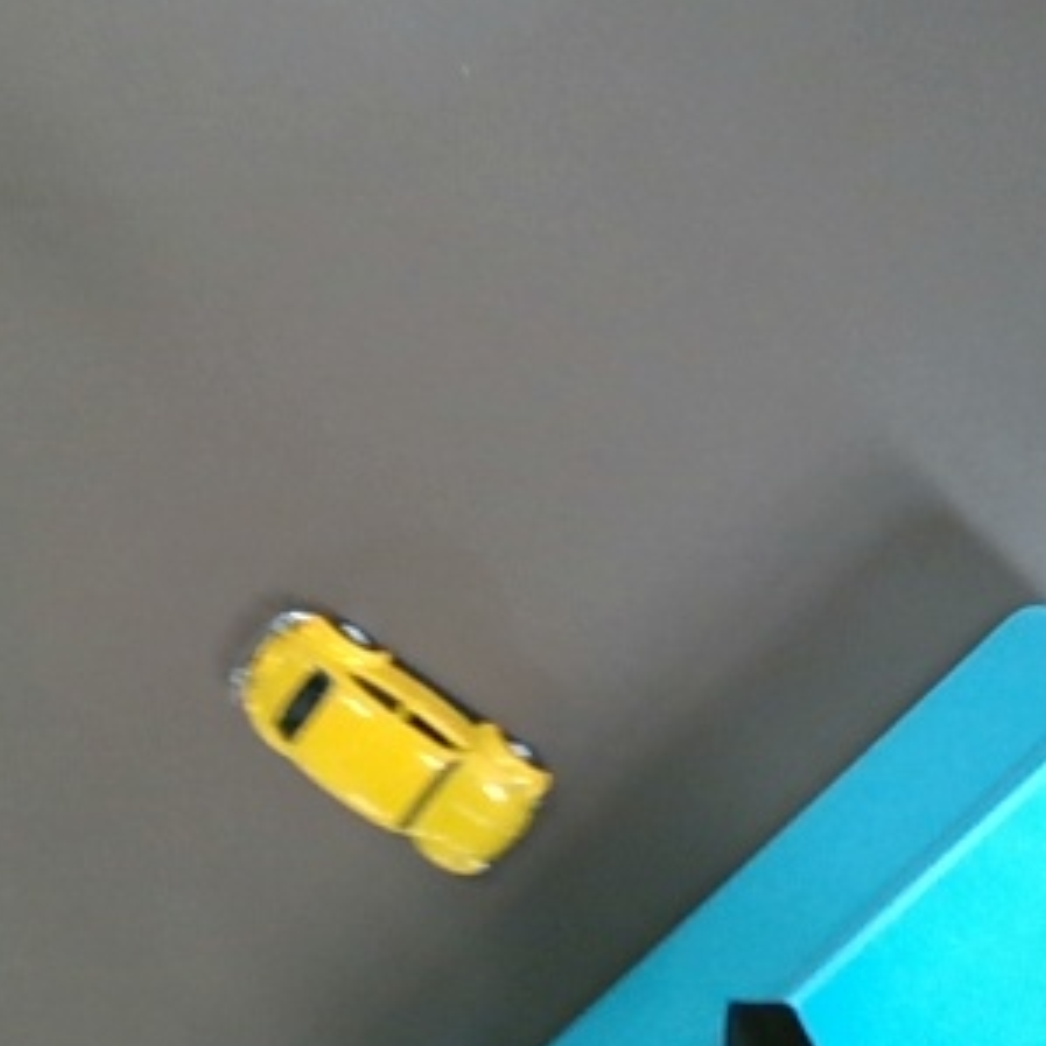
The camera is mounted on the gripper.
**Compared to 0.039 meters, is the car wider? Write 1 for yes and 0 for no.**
1

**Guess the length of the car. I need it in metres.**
0.106 meters

